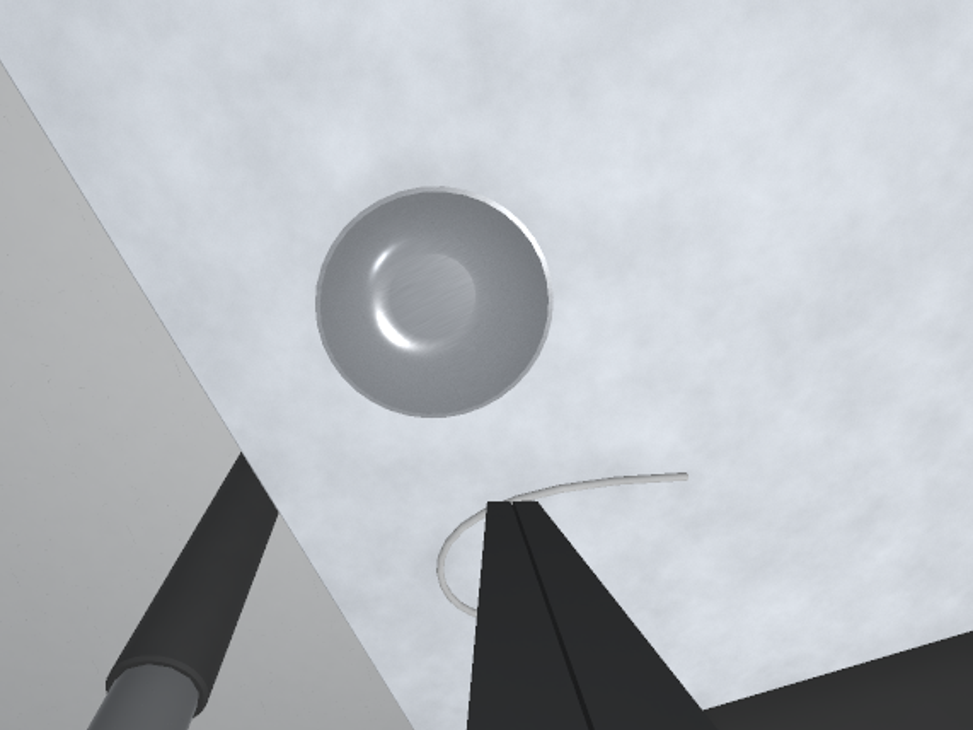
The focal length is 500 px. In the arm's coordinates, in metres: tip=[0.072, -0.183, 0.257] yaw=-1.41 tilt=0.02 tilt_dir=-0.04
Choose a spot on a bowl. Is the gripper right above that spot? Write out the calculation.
Bowl: pixel (433, 302)
Going straight down, the gripper lands at: (444, 292)
Offset right in the picture ≈ -0.007 m
Offset up in the picture ≈ -0.007 m
Picture right, in the arm's axes = (cos(yaw), sin(yaw)) = (cos(-1.41), sin(-1.41)) = (0.160, -0.987)
Picture up, in the arm's axes = (-sin(yaw), cos(yaw)) = (0.987, 0.160)
Move = offset right × picture right + offset up × picture up = -0.007 × (0.160, -0.987) + (-0.007) × (0.987, 0.160) = (-0.008, 0.006) m
Target = tip + move = (0.072, -0.183) + (-0.008, 0.006) = (0.064, -0.177) m
Length of the move = √((-0.008)² + 0.006²) = 0.010 m
Lined up (within 0.02 m)? 0.010 < 0.02, so yes
